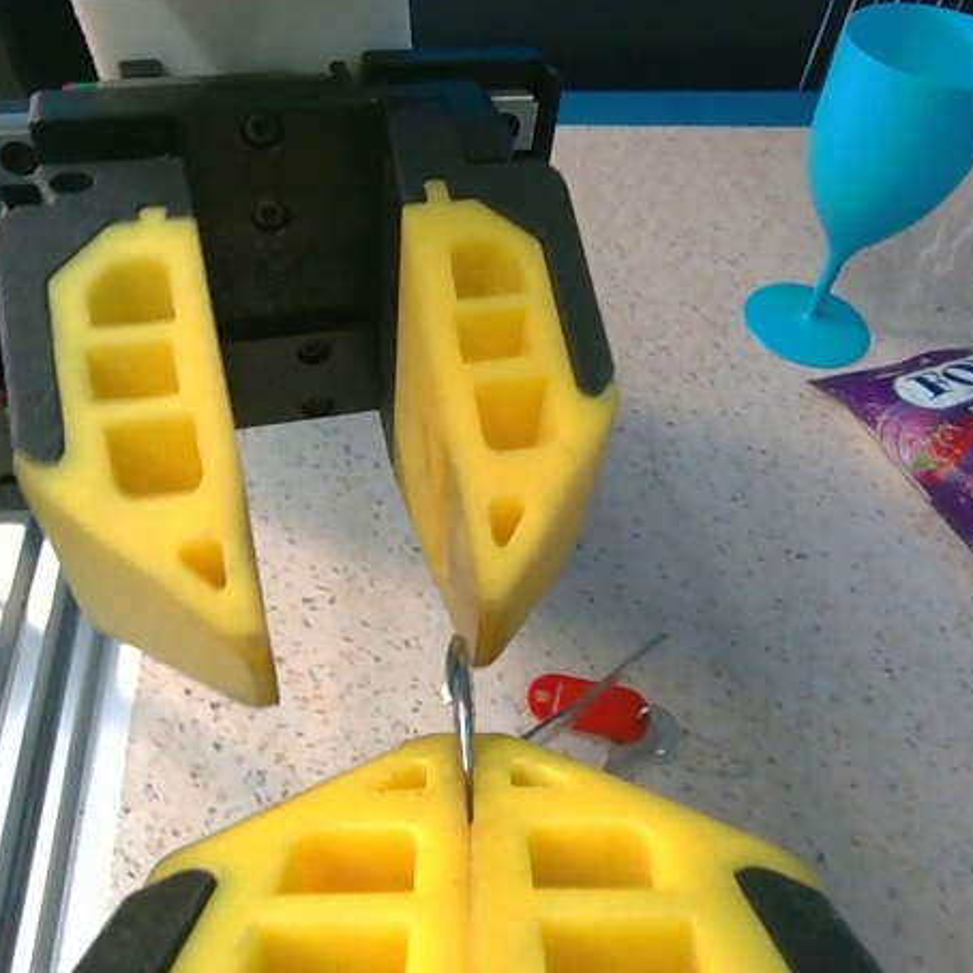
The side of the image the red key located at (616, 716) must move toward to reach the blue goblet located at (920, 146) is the right.
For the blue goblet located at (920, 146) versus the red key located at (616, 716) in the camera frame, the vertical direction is up.
